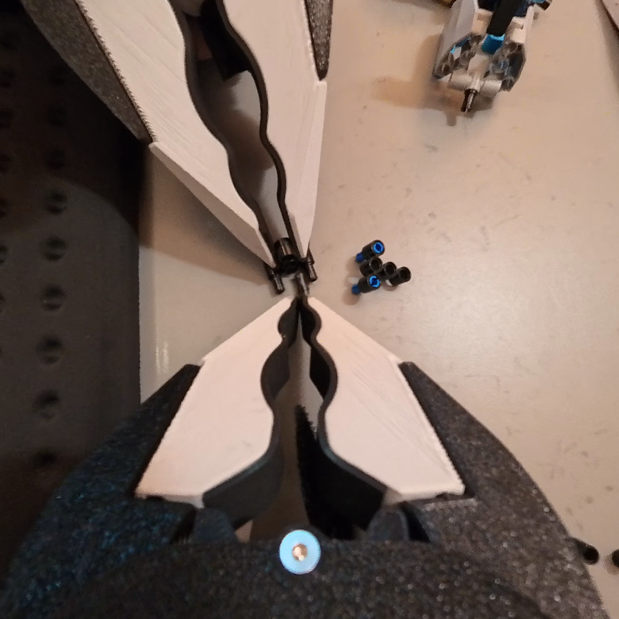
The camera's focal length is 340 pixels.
How far off is the spot at (493, 103) from whoever took this picture? In millimeters, please. Tell me briefly.
=> Its depth is about 196 mm.
does the camera sit more than 60 mm from the spot at (166, 113)
Reply YES or NO.
=> YES
In this picture, how far from the camera is the spot at (48, 126)? In millimeters, please. Tell me briefly.
=> I'd say 160 mm.
Distance of the spot at (238, 298) from the lens? In millimeters, please. Tell me briefly.
=> Close to 163 mm.
